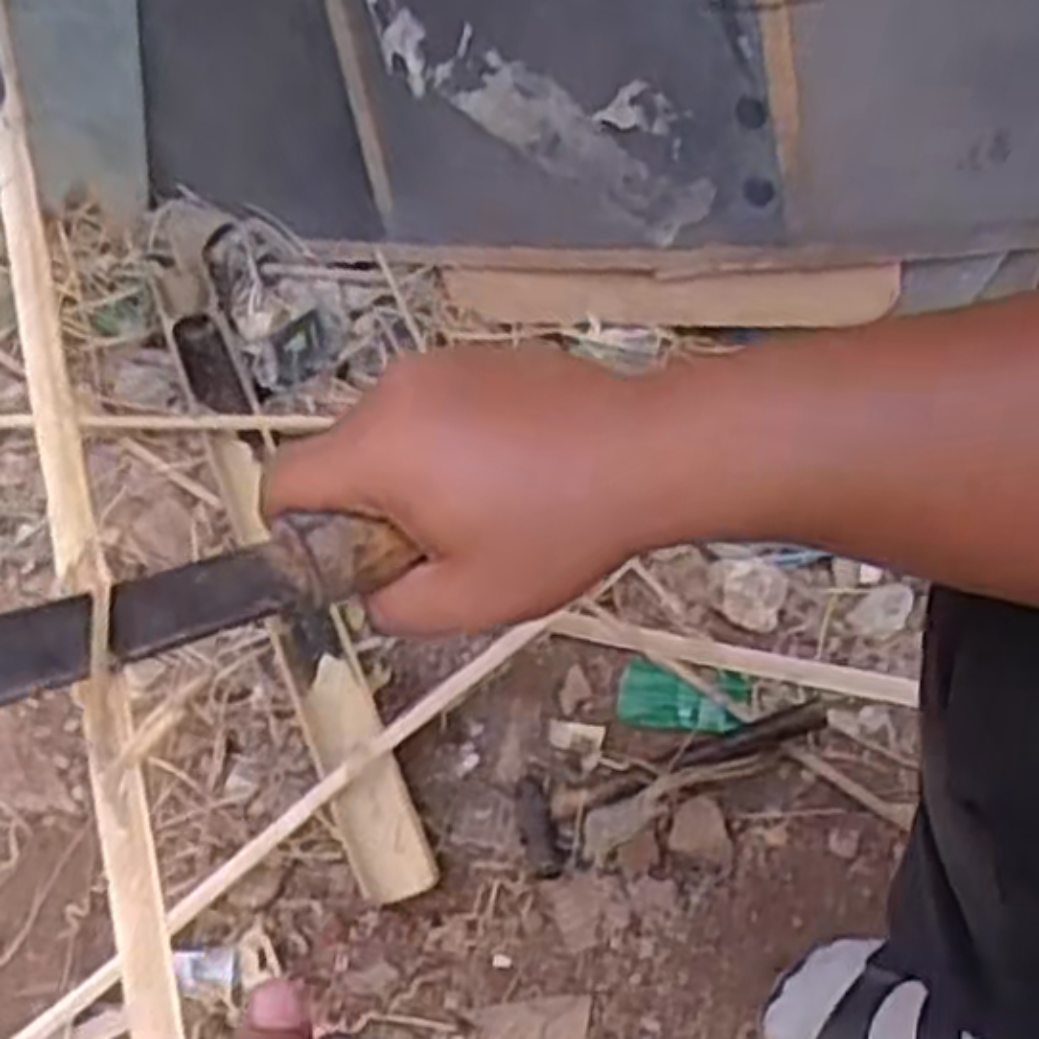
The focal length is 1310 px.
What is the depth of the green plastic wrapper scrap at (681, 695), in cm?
98.6
